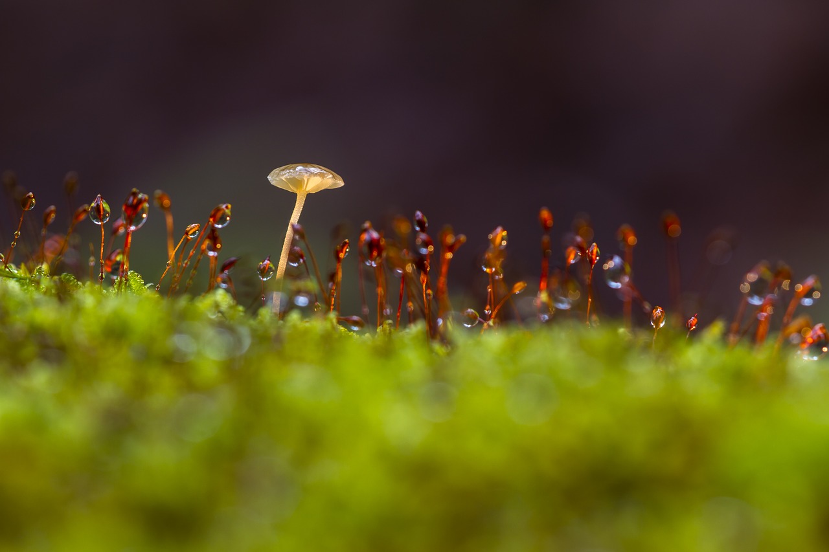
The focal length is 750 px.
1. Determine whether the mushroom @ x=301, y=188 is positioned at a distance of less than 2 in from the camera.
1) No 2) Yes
1
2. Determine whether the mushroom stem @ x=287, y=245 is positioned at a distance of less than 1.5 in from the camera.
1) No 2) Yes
1
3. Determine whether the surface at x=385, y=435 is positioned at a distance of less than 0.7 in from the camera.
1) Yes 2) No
2
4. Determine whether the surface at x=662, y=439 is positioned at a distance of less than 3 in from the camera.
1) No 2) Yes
2
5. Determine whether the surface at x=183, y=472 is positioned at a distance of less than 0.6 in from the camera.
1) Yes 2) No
2
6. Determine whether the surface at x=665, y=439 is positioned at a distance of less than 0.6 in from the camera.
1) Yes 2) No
2
